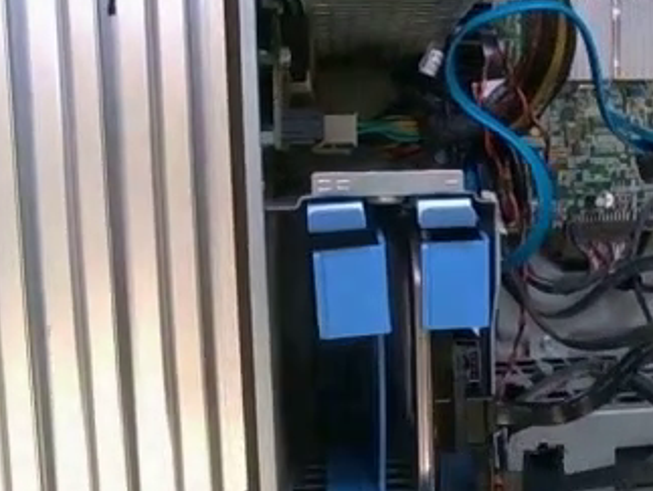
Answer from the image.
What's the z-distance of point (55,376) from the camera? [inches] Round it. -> ~15 in
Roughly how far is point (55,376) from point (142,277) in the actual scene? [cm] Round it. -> ~6 cm
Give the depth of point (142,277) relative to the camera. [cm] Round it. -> ~39 cm
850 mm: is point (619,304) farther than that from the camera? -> nope
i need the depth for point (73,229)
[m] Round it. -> ~0.38 m
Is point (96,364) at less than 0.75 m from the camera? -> yep
